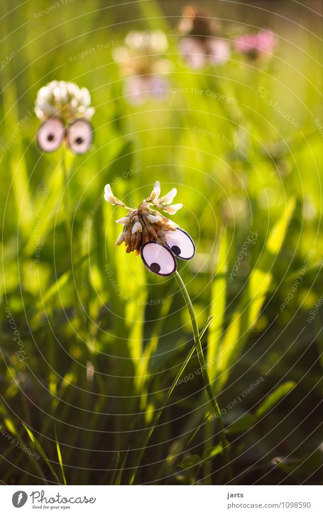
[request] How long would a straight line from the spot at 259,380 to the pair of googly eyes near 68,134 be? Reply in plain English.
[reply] The straight-line distance between the spot at 259,380 and the pair of googly eyes near 68,134 is 11.7 centimeters.
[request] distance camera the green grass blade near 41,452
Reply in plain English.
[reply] The distance between the lens and the green grass blade near 41,452 is 21.6 centimeters.
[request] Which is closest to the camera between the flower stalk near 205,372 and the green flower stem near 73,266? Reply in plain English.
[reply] Looking at the flower stalk near 205,372 and the green flower stem near 73,266, the camera sits closer to the flower stalk.
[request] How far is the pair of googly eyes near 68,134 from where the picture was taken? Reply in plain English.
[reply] The z-distance from the camera to the pair of googly eyes near 68,134 is 25.9 centimeters.
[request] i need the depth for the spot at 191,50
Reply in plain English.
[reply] The spot at 191,50 has a depth from the camera of 39.5 centimeters.
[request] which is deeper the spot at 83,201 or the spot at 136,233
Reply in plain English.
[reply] Seen from the camera, of the spot at 83,201 and the spot at 136,233 the further one is the spot at 83,201.
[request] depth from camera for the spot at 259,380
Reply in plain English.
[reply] Along the camera's viewing axis, the spot at 259,380 is 27.2 centimeters out.
